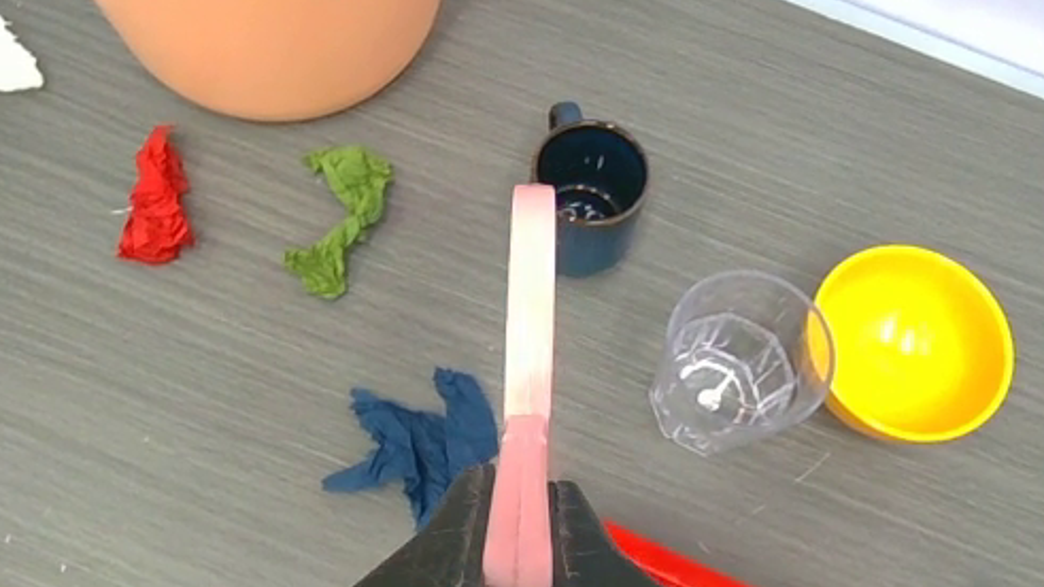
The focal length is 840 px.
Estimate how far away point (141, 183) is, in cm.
49.0
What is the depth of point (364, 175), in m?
0.503
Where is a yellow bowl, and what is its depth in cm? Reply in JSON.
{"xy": [921, 330], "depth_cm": 48.1}
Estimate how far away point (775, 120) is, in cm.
54.6
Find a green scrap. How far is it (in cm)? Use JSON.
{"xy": [358, 177], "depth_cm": 50.2}
